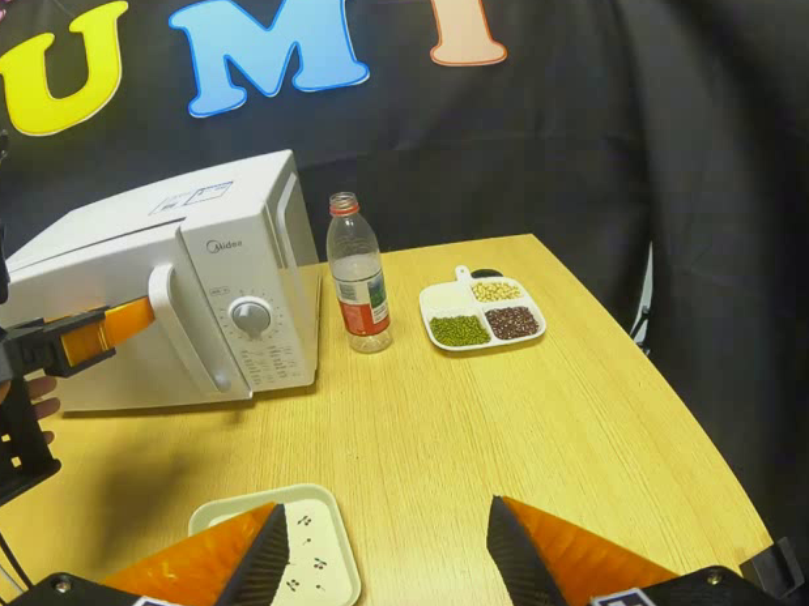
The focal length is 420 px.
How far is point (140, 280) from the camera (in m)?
0.359
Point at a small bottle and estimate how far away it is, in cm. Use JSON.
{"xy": [352, 240], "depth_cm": 45.5}
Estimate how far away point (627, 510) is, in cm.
30.5
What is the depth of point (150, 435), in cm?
46.2
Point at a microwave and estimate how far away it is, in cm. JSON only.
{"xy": [195, 240], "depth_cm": 35.6}
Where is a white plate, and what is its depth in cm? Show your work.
Pixel: (445, 299)
Edges: (420, 314), (532, 298)
Span in the image = sqrt((532 - 420)^2 + (314 - 298)^2) = 113 px
Actual span ≈ 16.0 cm
Distance = focal length * actual span / span in the image = 420 * 16.0 / 113 = 59.5 cm
